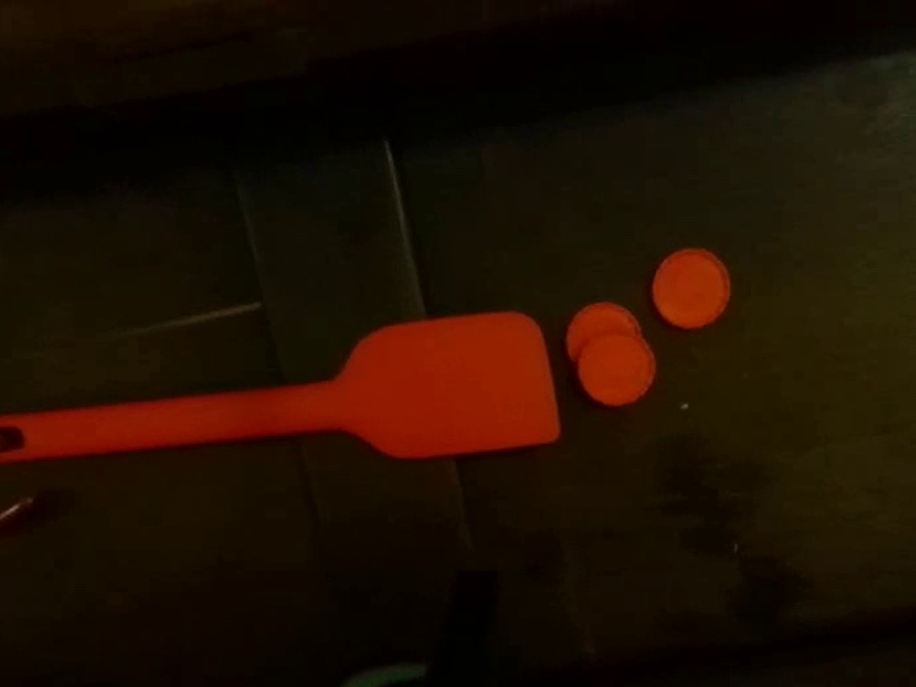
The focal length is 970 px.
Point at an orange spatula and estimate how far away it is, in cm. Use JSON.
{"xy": [438, 391], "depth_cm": 40.3}
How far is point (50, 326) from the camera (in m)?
0.411
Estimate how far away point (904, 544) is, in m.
0.423
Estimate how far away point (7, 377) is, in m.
0.417
